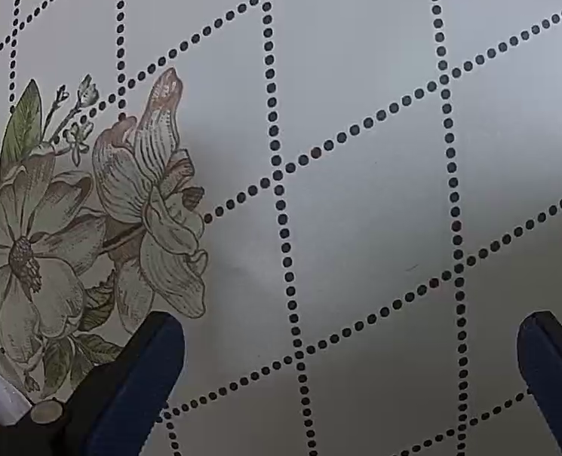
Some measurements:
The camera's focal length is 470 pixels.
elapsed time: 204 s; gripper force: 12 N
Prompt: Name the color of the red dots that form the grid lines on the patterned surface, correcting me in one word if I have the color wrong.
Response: Black

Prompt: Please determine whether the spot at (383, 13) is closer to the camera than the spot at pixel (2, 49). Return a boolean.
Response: True

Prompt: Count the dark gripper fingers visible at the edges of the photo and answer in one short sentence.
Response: There are two gripper fingers visible.

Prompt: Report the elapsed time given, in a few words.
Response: 204 s

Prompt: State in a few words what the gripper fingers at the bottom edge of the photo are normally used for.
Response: Grasping and holding objects

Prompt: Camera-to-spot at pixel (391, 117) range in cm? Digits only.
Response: 14.3

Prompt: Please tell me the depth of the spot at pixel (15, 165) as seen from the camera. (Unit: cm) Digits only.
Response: 17.2

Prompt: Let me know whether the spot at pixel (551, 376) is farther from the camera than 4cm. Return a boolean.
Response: True

